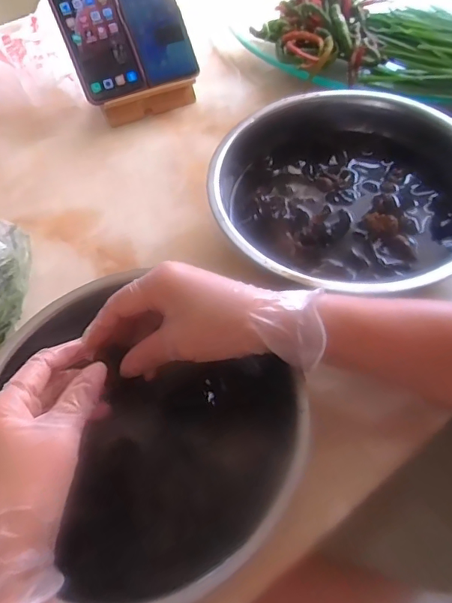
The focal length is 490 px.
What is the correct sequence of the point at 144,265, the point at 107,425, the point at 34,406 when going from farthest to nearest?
the point at 144,265
the point at 107,425
the point at 34,406

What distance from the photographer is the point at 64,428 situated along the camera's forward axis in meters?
0.286

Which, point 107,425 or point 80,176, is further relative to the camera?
point 80,176

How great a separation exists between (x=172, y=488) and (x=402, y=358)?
0.180 meters

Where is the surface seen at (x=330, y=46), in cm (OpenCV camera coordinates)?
(13.6, -33.2, 59.4)

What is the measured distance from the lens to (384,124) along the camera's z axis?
0.512 metres

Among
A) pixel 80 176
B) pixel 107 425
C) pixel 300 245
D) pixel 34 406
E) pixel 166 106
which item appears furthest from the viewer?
pixel 166 106

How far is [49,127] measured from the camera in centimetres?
66.5

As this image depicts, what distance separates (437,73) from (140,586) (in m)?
0.643

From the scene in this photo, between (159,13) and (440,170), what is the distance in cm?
41.1

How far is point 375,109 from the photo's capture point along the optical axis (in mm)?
504

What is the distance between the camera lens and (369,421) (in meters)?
0.399

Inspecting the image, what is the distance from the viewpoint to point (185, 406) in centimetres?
39.1

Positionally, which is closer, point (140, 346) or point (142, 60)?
point (140, 346)

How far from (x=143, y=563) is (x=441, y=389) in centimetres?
22.9

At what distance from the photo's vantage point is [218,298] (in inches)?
11.93

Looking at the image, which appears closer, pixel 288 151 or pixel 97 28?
pixel 288 151

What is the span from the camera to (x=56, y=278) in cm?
51.1

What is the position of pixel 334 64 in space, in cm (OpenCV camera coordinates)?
(14.5, -31.7, 61.5)

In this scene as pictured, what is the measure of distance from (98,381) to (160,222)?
0.261 m

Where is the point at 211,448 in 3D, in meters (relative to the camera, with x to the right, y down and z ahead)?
(-0.010, 0.103, 0.365)

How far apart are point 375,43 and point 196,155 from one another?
11.52 inches

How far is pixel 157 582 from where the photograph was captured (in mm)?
319
